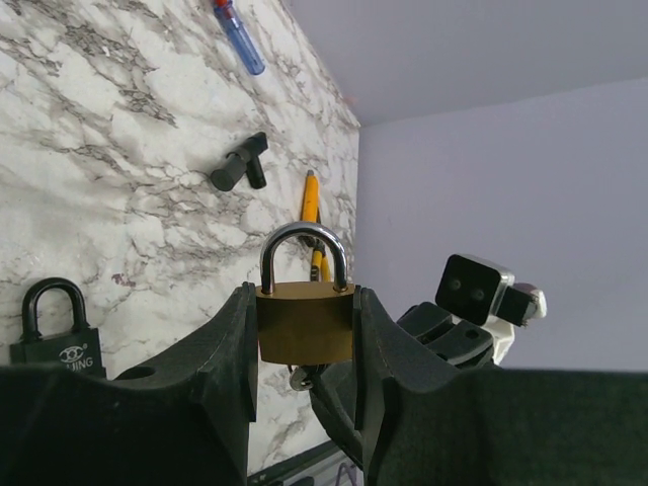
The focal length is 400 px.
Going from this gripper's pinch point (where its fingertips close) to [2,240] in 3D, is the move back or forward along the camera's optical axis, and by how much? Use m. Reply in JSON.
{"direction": "forward", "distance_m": 0.111}

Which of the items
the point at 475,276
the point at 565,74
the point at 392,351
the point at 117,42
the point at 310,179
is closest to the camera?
the point at 392,351

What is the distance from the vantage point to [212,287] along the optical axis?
0.451m

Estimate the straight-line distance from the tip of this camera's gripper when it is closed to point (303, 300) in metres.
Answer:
0.014

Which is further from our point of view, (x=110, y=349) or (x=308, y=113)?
(x=308, y=113)

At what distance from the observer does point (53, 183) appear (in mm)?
293

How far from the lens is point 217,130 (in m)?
0.472

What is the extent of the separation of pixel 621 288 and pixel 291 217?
0.603 metres

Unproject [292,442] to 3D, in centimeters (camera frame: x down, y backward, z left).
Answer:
(29.6, -60.0, 5.4)

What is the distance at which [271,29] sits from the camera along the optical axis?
0.604 m

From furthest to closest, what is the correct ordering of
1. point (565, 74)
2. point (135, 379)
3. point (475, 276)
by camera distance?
point (565, 74), point (475, 276), point (135, 379)

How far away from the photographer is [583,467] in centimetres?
3.0

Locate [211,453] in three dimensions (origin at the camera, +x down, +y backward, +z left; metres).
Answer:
(0.039, -0.075, 0.022)

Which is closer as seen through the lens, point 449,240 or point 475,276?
point 475,276

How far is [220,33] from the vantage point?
48.5 centimetres

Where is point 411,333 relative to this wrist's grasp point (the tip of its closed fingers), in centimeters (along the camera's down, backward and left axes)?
(3.1, -8.1, -5.6)

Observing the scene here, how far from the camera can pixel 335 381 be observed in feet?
0.532

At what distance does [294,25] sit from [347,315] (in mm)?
673

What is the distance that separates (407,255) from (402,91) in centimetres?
36.2

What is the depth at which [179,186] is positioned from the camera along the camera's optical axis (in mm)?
411

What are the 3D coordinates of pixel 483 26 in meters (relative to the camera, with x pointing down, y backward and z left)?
(-0.383, -0.680, -0.270)

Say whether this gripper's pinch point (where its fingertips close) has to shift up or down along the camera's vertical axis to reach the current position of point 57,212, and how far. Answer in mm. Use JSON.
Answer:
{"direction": "up", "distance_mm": 46}

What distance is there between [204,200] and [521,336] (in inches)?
24.91

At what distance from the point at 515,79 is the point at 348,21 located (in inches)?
14.53

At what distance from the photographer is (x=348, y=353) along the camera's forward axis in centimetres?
14.8

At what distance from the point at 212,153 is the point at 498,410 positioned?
47.1 cm
